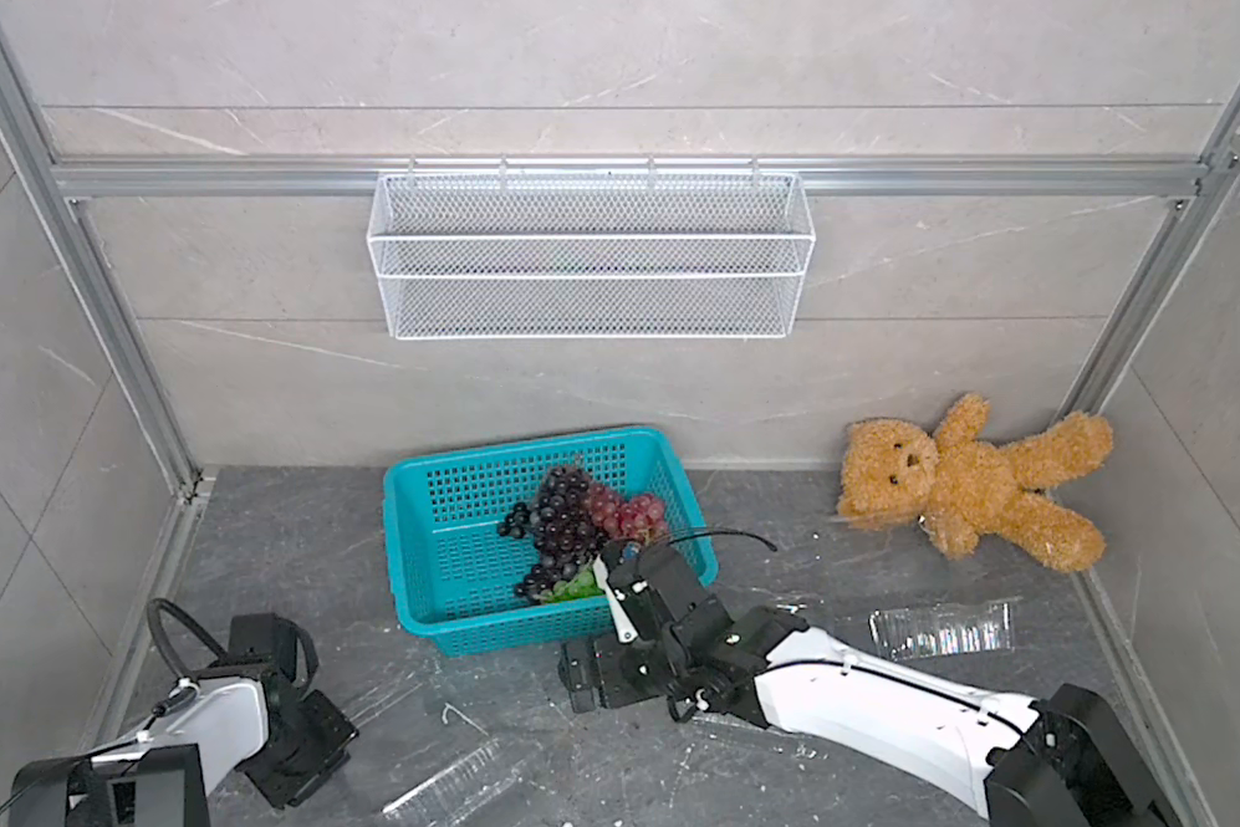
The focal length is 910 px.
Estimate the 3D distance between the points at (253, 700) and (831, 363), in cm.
81.1
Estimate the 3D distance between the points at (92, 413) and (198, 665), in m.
0.321
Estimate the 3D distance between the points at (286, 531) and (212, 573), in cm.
10.4
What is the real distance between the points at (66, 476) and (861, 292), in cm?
92.7
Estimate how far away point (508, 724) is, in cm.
99.3
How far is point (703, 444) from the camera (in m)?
1.233
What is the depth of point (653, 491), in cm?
113.5
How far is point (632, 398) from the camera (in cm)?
118.4
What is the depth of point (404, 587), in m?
0.982
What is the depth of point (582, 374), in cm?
115.8
